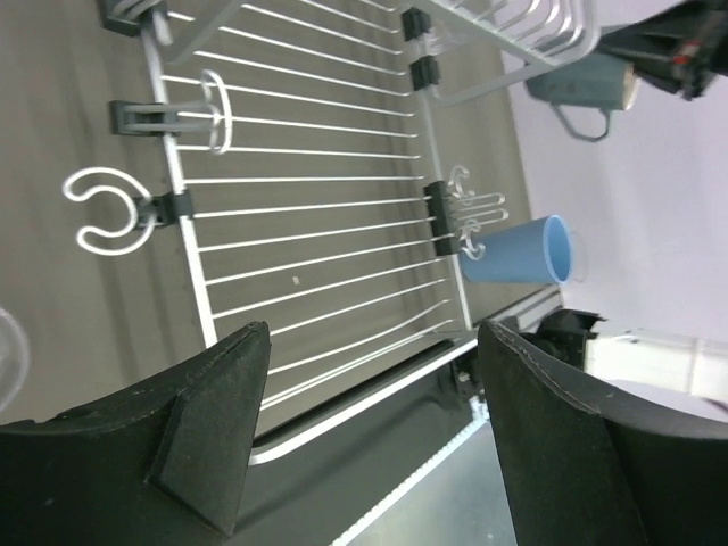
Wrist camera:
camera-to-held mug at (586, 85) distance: 45.9 centimetres
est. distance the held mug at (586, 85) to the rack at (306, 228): 32.6 centimetres
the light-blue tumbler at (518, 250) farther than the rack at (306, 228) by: 12.5 centimetres
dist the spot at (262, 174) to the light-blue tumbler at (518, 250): 32.7 centimetres
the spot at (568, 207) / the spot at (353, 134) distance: 51.3 centimetres
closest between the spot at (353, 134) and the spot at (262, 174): the spot at (262, 174)
